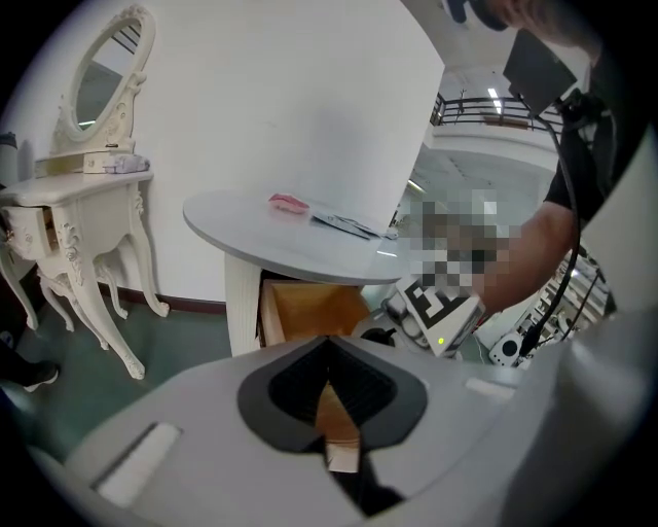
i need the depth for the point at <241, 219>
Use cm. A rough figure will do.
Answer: 21
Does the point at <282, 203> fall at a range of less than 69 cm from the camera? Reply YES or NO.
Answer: YES
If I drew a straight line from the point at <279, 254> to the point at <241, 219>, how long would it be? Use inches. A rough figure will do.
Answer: 4
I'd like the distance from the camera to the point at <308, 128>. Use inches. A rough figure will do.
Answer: 20
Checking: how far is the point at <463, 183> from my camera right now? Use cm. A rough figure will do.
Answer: 304
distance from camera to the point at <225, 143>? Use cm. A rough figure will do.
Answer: 44
